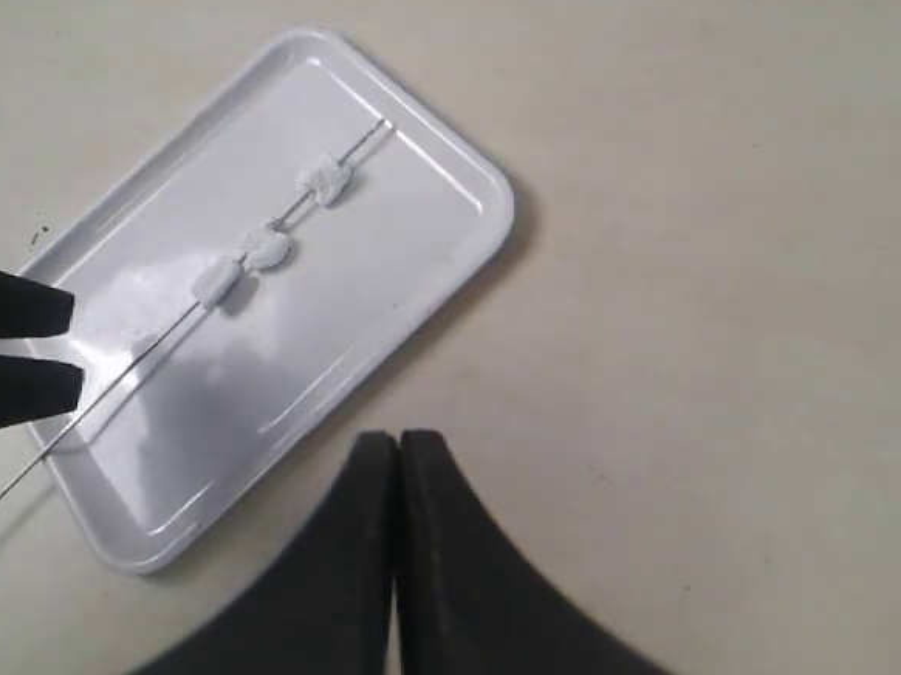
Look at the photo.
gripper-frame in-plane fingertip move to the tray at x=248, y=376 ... 71 mm left, then 99 mm down
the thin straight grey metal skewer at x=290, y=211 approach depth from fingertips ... 281 mm
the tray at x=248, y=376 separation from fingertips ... 260 mm
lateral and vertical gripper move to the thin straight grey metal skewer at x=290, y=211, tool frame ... 54 mm left, then 30 mm down
